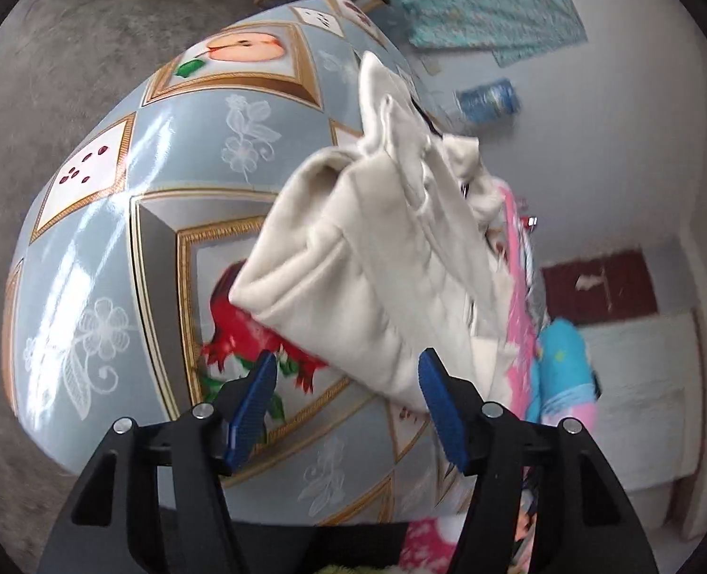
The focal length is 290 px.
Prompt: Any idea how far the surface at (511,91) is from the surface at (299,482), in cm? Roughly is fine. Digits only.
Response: 201

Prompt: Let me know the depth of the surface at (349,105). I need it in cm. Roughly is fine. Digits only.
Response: 20

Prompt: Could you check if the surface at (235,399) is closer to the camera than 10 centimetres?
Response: yes

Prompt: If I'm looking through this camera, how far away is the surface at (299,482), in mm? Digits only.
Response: 122

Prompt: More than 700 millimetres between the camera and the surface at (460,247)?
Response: no

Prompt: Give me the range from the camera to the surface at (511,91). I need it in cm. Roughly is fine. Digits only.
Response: 129

